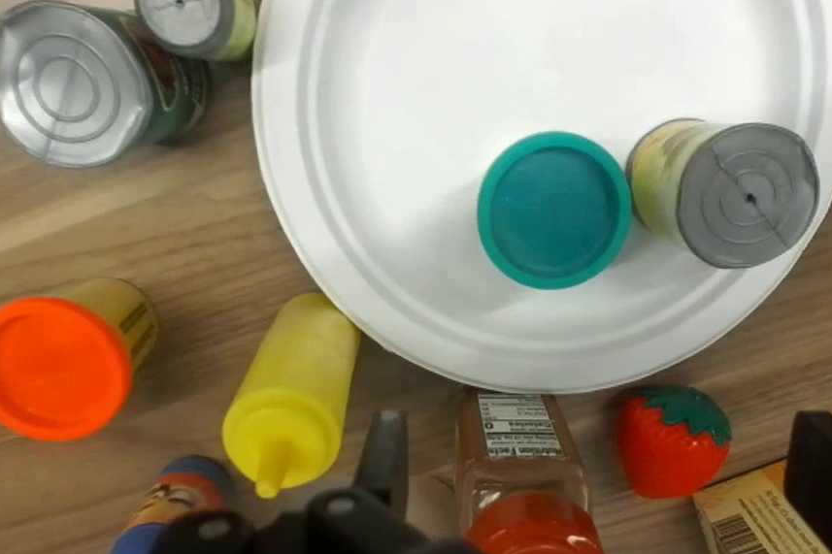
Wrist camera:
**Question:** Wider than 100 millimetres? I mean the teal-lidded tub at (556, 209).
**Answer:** nope

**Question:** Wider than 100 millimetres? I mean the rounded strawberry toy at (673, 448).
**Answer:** nope

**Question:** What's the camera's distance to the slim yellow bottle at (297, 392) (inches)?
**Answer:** 8.3 inches

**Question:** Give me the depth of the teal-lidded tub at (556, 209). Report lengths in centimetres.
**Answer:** 23.1 centimetres

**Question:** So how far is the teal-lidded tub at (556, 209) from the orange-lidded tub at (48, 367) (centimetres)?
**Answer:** 18.0 centimetres

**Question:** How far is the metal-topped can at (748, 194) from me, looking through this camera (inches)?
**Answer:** 8.7 inches

